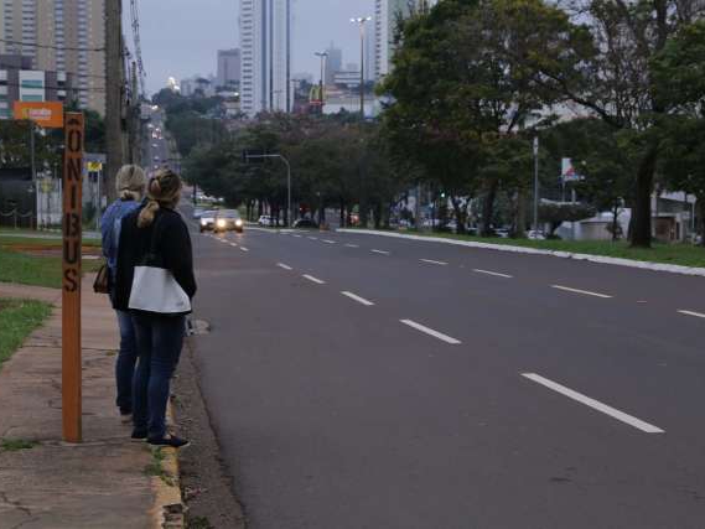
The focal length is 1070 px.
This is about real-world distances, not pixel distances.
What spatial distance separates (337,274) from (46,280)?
6.07 metres

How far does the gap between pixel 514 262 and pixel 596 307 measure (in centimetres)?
1239

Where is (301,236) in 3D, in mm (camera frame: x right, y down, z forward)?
(-2297, -1289, 48234)

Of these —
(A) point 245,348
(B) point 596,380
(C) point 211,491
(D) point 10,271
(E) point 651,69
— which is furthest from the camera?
(E) point 651,69

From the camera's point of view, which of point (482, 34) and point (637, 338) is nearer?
point (637, 338)

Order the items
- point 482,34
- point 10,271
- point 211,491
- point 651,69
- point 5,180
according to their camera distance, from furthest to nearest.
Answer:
1. point 5,180
2. point 482,34
3. point 651,69
4. point 10,271
5. point 211,491

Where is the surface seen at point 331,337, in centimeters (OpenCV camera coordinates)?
(-24, 85, 1239)

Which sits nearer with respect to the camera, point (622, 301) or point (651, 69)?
point (622, 301)

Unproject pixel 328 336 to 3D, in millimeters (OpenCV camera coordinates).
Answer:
(-276, 843, 12502)

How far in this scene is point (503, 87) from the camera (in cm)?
4618

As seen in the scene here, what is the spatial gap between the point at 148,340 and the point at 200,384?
291 centimetres

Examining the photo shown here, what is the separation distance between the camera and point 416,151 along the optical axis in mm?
51481

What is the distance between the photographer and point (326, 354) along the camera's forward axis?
11041mm

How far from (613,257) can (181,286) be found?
23.6m

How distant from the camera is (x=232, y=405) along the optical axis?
8506mm

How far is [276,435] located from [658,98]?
1000 inches

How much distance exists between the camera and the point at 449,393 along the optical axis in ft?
28.8

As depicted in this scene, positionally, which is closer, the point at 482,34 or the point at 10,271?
the point at 10,271

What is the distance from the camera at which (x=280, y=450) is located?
22.7 ft

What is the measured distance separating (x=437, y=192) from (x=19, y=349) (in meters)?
64.2

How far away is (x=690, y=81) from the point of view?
2911 cm

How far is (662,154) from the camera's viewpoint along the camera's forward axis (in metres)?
29.3

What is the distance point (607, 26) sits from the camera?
34916 millimetres
